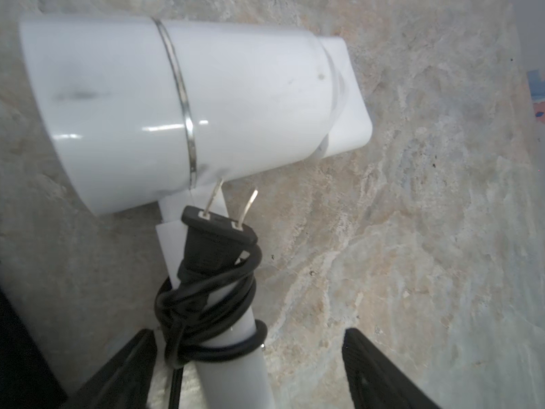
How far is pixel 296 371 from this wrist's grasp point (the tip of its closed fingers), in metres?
0.08

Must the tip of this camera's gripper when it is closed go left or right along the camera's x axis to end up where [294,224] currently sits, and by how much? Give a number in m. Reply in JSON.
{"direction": "right", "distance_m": 0.024}

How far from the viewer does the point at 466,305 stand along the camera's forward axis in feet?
0.81

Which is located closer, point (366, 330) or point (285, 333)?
point (285, 333)

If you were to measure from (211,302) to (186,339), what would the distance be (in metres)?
0.02

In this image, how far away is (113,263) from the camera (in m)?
0.11

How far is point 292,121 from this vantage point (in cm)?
10.4

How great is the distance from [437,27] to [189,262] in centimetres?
37.4

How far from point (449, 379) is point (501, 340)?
0.319ft

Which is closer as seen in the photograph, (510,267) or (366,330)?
(366,330)

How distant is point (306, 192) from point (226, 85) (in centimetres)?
10.2

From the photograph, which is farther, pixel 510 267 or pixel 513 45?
pixel 513 45

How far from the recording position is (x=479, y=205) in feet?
0.93

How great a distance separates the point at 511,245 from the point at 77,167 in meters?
0.42

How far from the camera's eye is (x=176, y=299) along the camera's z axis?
0.272 feet

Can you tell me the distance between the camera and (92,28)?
69 mm

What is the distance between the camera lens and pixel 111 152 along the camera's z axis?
6.9 centimetres

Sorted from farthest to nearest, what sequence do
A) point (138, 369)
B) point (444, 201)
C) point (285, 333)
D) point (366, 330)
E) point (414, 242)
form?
point (444, 201), point (414, 242), point (366, 330), point (285, 333), point (138, 369)

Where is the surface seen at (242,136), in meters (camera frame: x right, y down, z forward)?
(-0.013, -0.026, 0.093)

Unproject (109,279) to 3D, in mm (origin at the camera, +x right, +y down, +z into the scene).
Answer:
(-84, 36, 109)

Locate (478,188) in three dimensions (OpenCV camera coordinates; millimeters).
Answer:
(231, -17, 285)

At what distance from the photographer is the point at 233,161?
0.10 metres

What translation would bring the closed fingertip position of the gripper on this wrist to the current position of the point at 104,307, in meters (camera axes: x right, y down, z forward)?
(-0.075, -0.004, 0.012)

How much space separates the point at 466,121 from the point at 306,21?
0.23 m

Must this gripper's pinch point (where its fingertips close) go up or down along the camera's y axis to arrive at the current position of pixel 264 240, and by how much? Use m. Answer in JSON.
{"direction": "up", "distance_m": 0.029}

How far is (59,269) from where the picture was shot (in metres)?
0.10

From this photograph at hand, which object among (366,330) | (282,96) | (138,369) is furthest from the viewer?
(366,330)
